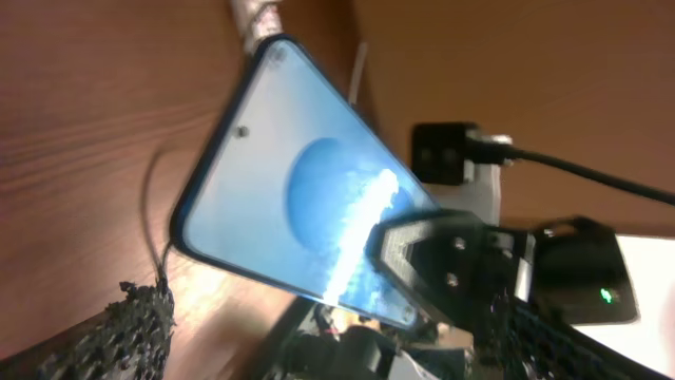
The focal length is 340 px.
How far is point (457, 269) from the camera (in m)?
0.195
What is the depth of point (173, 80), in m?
0.373
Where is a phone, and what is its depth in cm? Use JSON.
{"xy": [299, 181], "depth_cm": 12.0}
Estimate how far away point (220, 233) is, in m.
0.099
